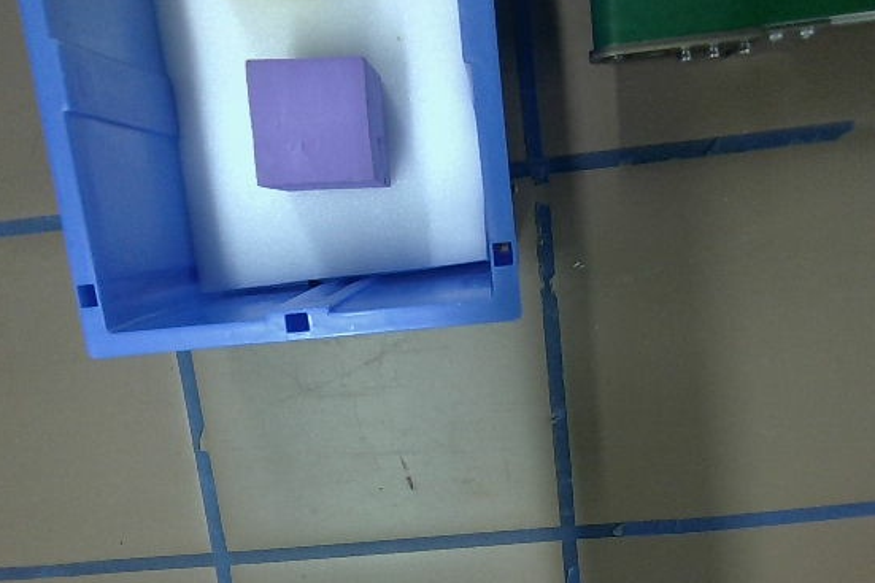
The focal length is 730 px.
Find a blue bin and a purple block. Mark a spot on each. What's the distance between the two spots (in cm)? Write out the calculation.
Blue bin: pixel (107, 105), depth ≈ 35.4 cm
Purple block: pixel (315, 108), depth ≈ 35.9 cm
Gap across the image ≈ 10.0 cm
Depth gap = 35.9 − 35.4 = 0.5 cm
Distance = √(gap across the image² + depth gap²) = √(10.0² + 0.5²) = 10.0 cm
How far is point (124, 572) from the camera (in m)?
0.525
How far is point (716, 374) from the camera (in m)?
0.464
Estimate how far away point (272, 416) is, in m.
0.491
